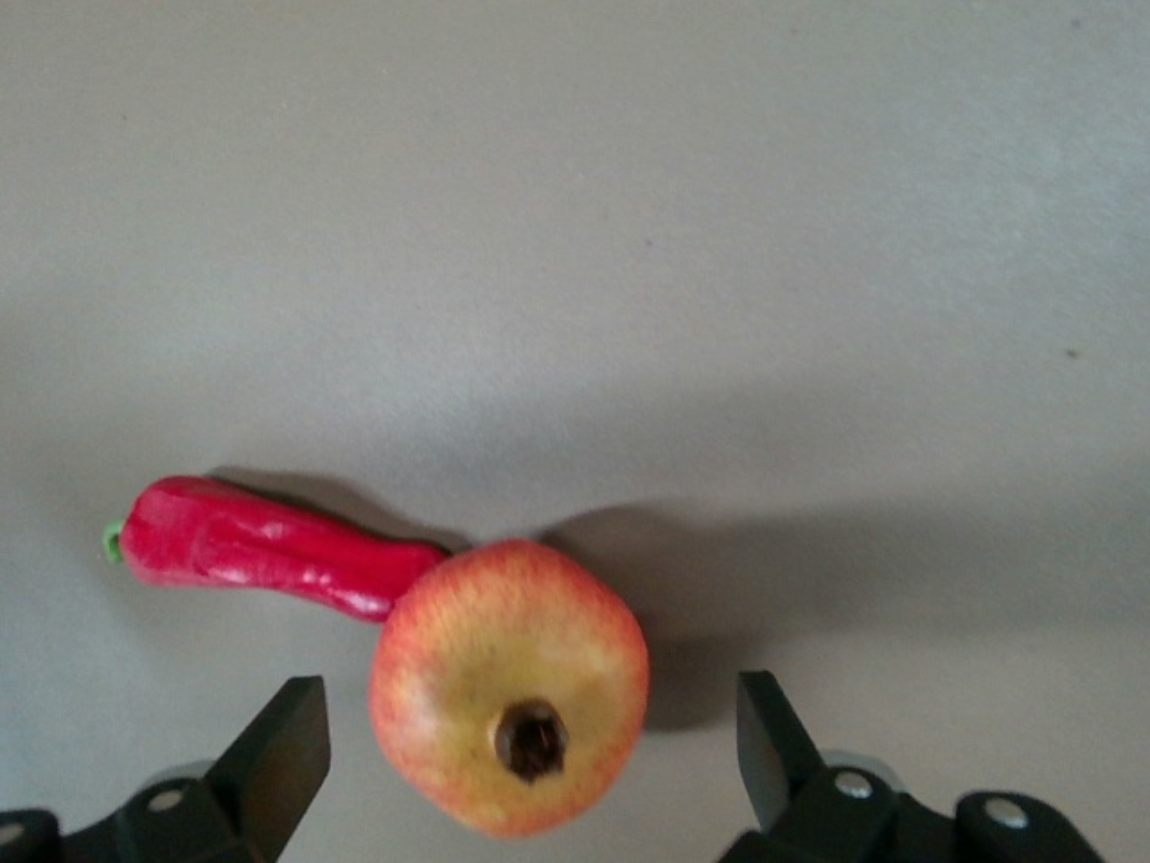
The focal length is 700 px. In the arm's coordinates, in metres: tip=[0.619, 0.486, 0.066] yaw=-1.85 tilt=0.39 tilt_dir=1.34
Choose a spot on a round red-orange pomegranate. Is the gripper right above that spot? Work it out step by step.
Round red-orange pomegranate: at (513, 687)
Spot straight below the gripper: (533, 687)
Error right in the picture ≈ -0.004 m
Error up in the picture ≈ 0.000 m
Picture right, in the arm's axes = (cos(yaw), sin(yaw)) = (cos(-1.85), sin(-1.85)) = (-0.276, -0.961)
Picture up, in the arm's axes = (-sin(yaw), cos(yaw)) = (0.961, -0.276)
Move = error right * picture right + error up * picture up = -0.004 * (-0.276, -0.961) + 0.000 * (0.961, -0.276) = (0.001, 0.004) m
Goal = tip + move = (0.619, 0.486) + (0.001, 0.004) = (0.620, 0.490) m
Length of the move = sqrt(0.001^2 + 0.004^2) = 0.004 m
Lined up (within 0.02 m)? 0.004 < 0.02, so yes
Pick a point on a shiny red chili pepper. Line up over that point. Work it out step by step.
Shiny red chili pepper: at (272, 542)
Spot straight below the gripper: (533, 687)
Error right in the picture ≈ -0.108 m
Error up in the picture ≈ 0.017 m
Picture right, in the arm's axes = (cos(yaw), sin(yaw)) = (cos(-1.85), sin(-1.85)) = (-0.276, -0.961)
Picture up, in the arm's axes = (-sin(yaw), cos(yaw)) = (0.961, -0.276)
Move = error right * picture right + error up * picture up = -0.108 * (-0.276, -0.961) + 0.017 * (0.961, -0.276) = (0.046, 0.099) m
Goal = tip + move = (0.619, 0.486) + (0.046, 0.099) = (0.665, 0.585) m
Length of the move = sqrt(0.046^2 + 0.099^2) = 0.109 m
Lined up before the move (within 0.02 m)? 0.109 >= 0.02, so no
